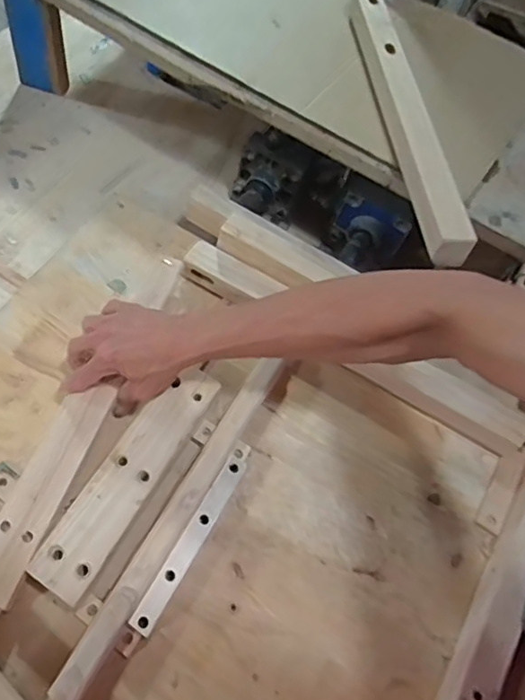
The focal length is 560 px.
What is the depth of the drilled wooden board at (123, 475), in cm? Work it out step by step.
Edge pixels: (199, 371), (48, 591)
True span ≈ 26.8 cm
Apparent span = sqrt((199 - 48)^2 + (591 - 371)^2) = 267 px
Depth = focal length * true span / apparent span = 560 * 26.8 / 267 = 56.2 cm
